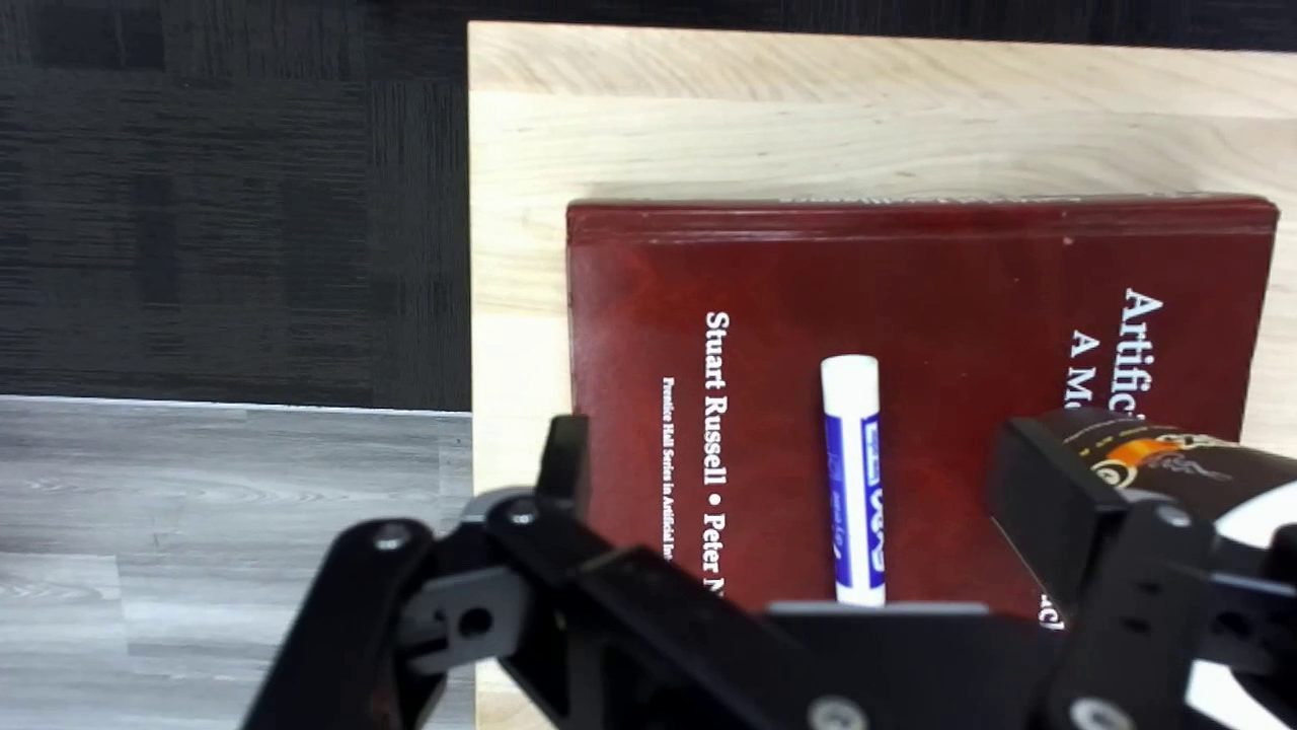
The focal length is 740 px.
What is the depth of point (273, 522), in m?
1.261
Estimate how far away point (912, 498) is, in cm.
27.7
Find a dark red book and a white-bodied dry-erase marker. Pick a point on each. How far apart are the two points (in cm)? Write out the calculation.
Dark red book: pixel (1028, 305), depth: about 25.9 cm
White-bodied dry-erase marker: pixel (848, 371), depth: about 25.1 cm
Gap in the image plane: about 6.9 cm
Depth gap = 25.9 - 25.1 = 0.8 cm
Straight-line distance = sqrt(gap in the image plane^2 + depth gap^2) = sqrt(6.9^2 + 0.8^2) = 6.9 cm
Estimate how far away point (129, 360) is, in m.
1.198
